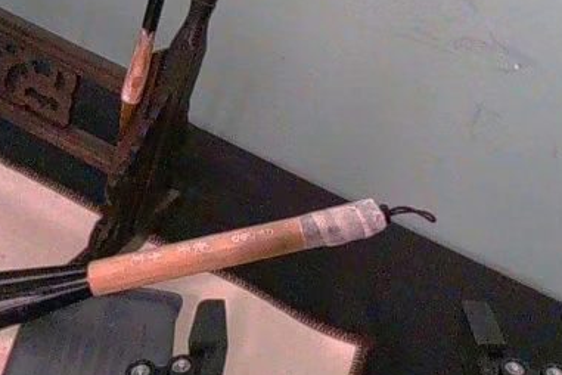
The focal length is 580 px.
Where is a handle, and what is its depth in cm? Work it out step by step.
Pixel: (344, 223)
Edge pixels: (89, 282), (384, 215)
Apparent span = √((384 − 89)² + (282 − 215)²) = 303 px
Real span ≈ 11.4 cm
Distance = focal length × real span ÷ apparent span = 580 × 11.4 ÷ 303 = 21.8 cm
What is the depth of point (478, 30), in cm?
40.9
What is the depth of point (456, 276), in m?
0.43
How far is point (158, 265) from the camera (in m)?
0.22
